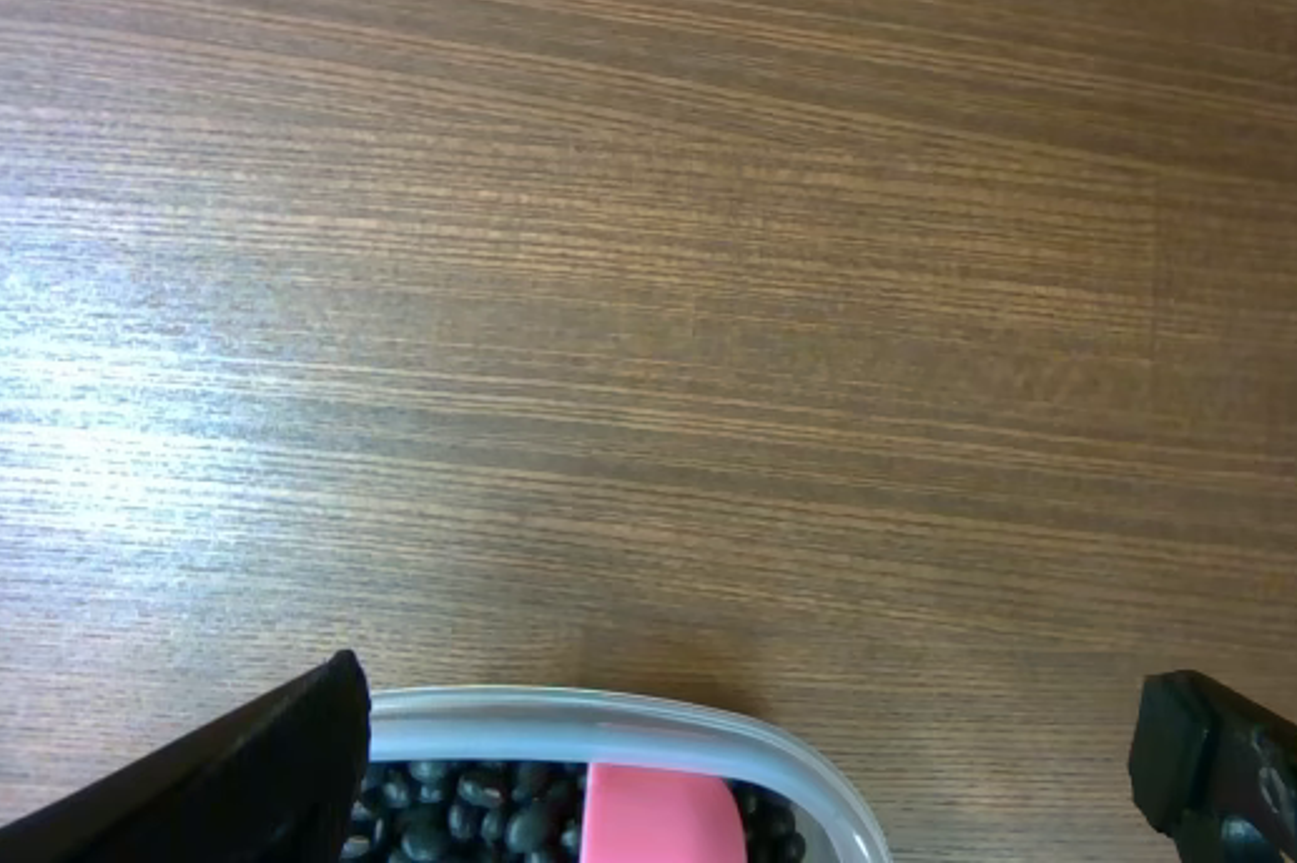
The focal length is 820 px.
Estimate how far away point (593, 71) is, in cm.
24.9
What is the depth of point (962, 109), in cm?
25.5
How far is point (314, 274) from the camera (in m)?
0.239
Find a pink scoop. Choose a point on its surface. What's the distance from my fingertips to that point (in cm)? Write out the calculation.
Where the fingertips would meet: pixel (762, 708), depth ≈ 9.5 cm
Pink scoop: pixel (658, 814), depth ≈ 17.1 cm
Ahead = object depth - fingertip depth = 17.1 - 9.5 = 7.6 cm
Right of the fingertips ≈ -2.2 cm
Down from the fingertips ≈ 5.1 cm
Total distance = √(ahead² + right² + down²) = √(7.6² + (-2.2)² + 5.1²) = 9.4 cm
